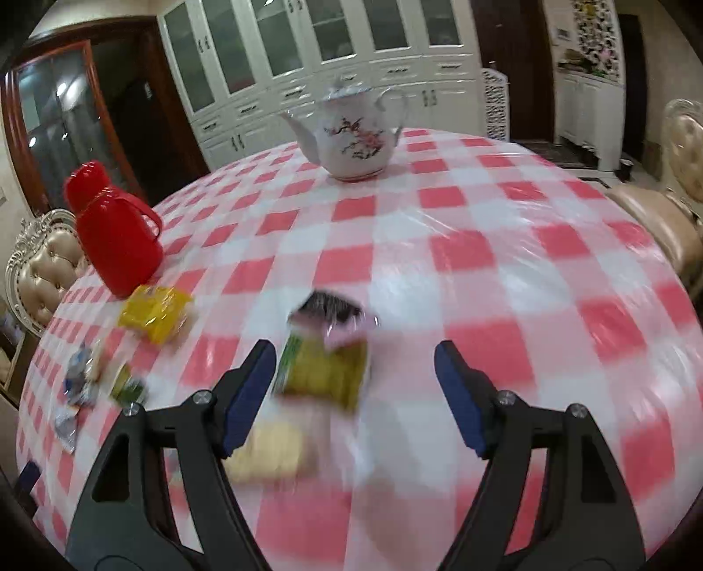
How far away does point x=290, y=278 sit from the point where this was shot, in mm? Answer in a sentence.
In this image, the depth of point x=290, y=278 is roughly 263 millimetres.
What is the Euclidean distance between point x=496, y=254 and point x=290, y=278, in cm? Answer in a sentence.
In the real scene, point x=496, y=254 and point x=290, y=278 are separated by 19.9 centimetres, point to point.
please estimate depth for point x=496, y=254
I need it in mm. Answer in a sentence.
From the lens, point x=496, y=254 is about 220 millimetres away.
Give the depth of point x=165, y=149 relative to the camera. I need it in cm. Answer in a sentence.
The depth of point x=165, y=149 is 182.4 centimetres.
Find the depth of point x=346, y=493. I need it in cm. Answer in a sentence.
The distance from the camera to point x=346, y=493 is 11.3 centimetres.
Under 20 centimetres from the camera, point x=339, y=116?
Nope.
